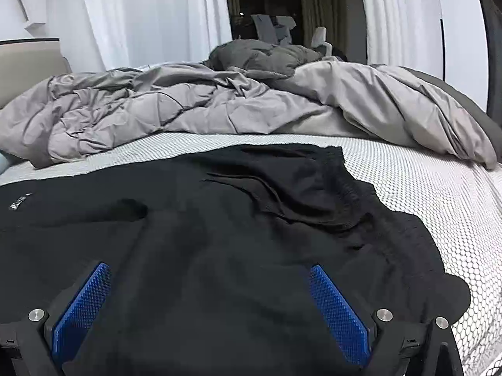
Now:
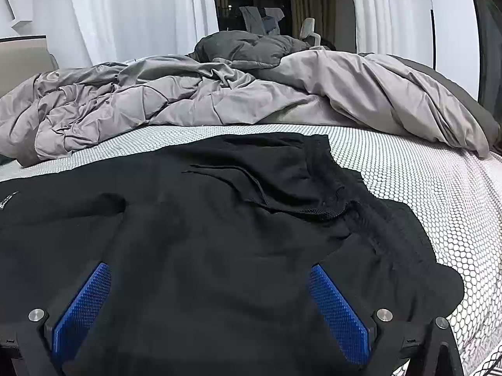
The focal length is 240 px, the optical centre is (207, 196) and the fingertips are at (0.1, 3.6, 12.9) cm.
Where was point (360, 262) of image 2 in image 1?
[375, 271]
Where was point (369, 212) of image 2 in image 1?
[382, 224]
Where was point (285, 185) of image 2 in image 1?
[302, 196]
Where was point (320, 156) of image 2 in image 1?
[335, 167]
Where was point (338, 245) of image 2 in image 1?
[353, 255]
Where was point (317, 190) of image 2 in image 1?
[333, 201]
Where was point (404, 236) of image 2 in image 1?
[416, 248]
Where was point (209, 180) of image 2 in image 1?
[227, 189]
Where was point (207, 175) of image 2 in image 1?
[225, 185]
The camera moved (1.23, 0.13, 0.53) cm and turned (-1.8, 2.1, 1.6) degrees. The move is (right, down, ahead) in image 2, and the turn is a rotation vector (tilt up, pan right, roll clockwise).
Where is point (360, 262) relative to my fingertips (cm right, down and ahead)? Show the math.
In image 1: (375, 271)
Lens distortion: too large to triangulate
Depth by eye ≈ 15.3 cm
Right of the camera ≈ 11.9 cm
Down from the camera ≈ 5.1 cm
From the fingertips = (right, down, depth) − fingertips = (11.9, 5.1, 15.3) − (0.1, 3.6, 12.9) = (11.8, 1.5, 2.4) cm
Would the fingertips close on that exact spot? no
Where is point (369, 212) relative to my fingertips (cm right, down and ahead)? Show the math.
In image 1: (382, 224)
Lens distortion: too large to triangulate
Depth by eye ≈ 19.9 cm
Right of the camera ≈ 16.2 cm
Down from the camera ≈ 1.6 cm
From the fingertips = (right, down, depth) − fingertips = (16.2, 1.6, 19.9) − (0.1, 3.6, 12.9) = (16.1, -2.0, 7.0) cm
Would the fingertips close on that exact spot? no
